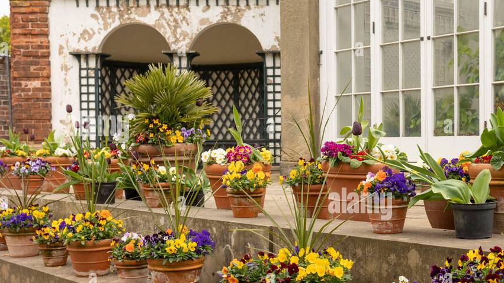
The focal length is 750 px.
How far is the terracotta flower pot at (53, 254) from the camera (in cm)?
507.0
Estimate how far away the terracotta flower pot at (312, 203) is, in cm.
422.3
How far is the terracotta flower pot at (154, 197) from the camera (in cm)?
527.7
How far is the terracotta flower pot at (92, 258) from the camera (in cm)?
464.5
